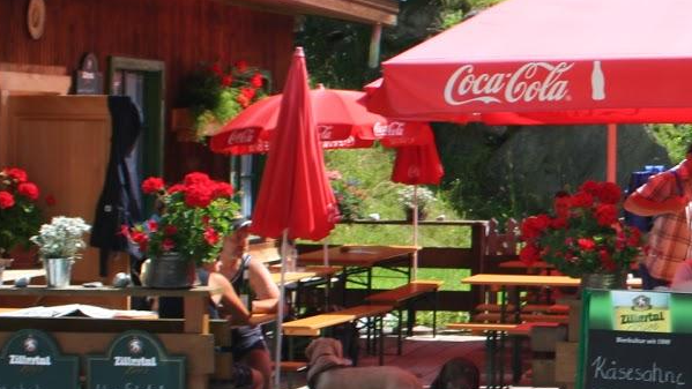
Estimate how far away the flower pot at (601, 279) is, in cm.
763.7
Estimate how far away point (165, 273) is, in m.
7.680
